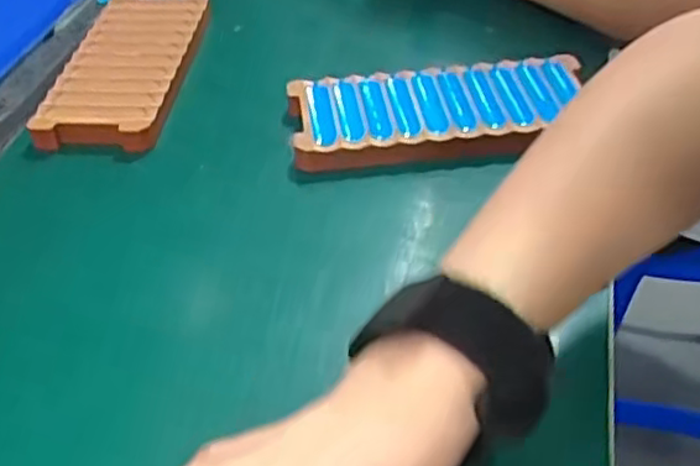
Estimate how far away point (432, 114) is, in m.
0.436
